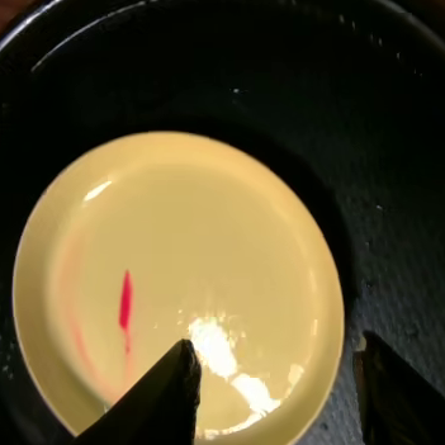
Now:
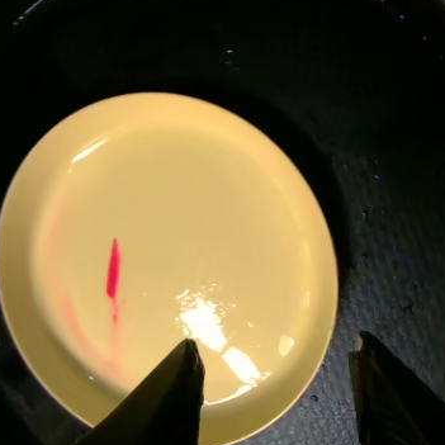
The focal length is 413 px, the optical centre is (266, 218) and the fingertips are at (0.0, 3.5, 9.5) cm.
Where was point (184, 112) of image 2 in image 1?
[191, 149]
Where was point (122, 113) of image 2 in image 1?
[132, 152]
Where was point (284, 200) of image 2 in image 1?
[290, 232]
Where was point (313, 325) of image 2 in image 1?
[322, 353]
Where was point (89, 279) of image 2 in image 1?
[102, 311]
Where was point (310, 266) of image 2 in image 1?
[317, 295]
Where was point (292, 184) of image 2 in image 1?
[297, 216]
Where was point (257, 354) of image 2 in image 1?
[267, 382]
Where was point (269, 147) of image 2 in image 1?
[273, 180]
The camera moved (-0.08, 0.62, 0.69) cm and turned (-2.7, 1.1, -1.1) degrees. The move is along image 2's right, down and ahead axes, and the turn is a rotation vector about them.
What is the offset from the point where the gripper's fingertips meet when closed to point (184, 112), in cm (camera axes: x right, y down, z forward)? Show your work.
Match in image 1: (191, 149)
Lens distortion: small
Without the rotation = (191, 149) rotated by (2.7, -1.1, 1.1) degrees = (184, 127)
Shift in y = 127 - 112 = 15 px
Pixels from centre = 127 - 218 = -91 px
Depth = (focal length * move down - pixels from centre * move ahead) / shift = (413 * 0.62 - (-91) * 0.69) / 15 = (256.06 - (-62.79)) / 15 = 318.85 / 15 = 21.3 cm
Right of the camera = (x - centre x) * depth / focal length = (184 - 266) * 21.3 / 413 = -4.2 cm
Down from the camera = (y - centre y) * depth / focal length = (112 - 218) * 21.3 / 413 = -5.5 cm
From the fingertips = (right, down, depth) - fingertips = (-4.2, -5.5, 21.3) - (0.0, 3.5, 9.5) = (-4.2, -9.0, 11.8) cm
Between the fingers? no
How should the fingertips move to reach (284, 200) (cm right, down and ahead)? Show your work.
Match in image 1: (290, 232)
Lens distortion: small
Without the rotation = (290, 232) rotated by (2.7, -1.1, 1.1) degrees = (282, 213)
Shift in y = 213 - 200 = 13 px
Pixels from centre = 213 - 218 = -5 px
Depth = (focal length * move down - pixels from centre * move ahead) / shift = (413 * 0.62 - (-5) * 0.69) / 13 = (256.06 - (-3.45)) / 13 = 259.51 / 13 = 20.0 cm
Right of the camera = (x - centre x) * depth / focal length = (284 - 266) * 20.0 / 413 = 0.9 cm
Down from the camera = (y - centre y) * depth / focal length = (200 - 218) * 20.0 / 413 = -0.9 cm
From the fingertips = (right, down, depth) - fingertips = (0.9, -0.9, 20.0) - (0.0, 3.5, 9.5) = (0.9, -4.4, 10.5) cm
Between the fingers? no
